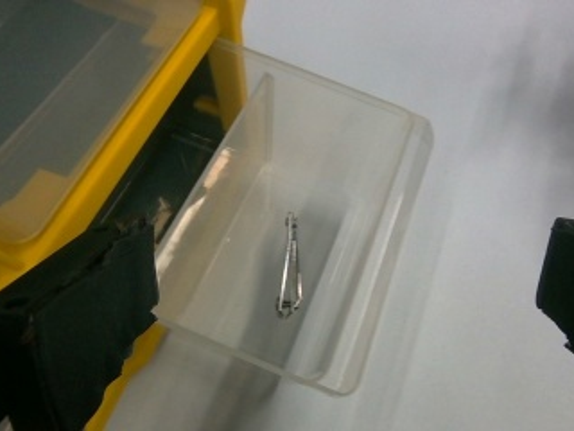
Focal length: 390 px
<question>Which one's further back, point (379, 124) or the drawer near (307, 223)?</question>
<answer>The drawer near (307, 223)</answer>
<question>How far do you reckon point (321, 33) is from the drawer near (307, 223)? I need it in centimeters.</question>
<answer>About 17.6 cm</answer>
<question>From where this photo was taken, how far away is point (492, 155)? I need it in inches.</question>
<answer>About 11.0 in</answer>
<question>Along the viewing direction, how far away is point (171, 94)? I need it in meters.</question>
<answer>About 0.153 m</answer>
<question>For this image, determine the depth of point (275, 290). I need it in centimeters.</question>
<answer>About 23.4 cm</answer>
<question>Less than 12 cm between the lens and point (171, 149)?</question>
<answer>No</answer>
